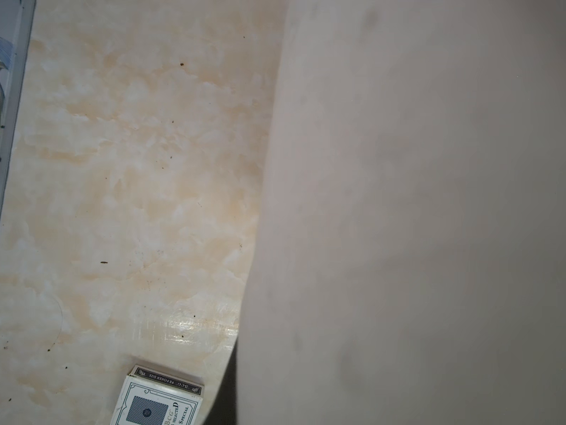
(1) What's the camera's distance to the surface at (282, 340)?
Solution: 12.5 centimeters
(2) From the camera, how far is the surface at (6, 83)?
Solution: 25.6 centimeters
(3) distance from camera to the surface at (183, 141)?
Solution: 26.8 centimeters
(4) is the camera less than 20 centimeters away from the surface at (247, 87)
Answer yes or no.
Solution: no
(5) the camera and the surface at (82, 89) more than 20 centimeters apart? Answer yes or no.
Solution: yes
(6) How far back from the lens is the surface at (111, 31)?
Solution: 24.4 centimeters
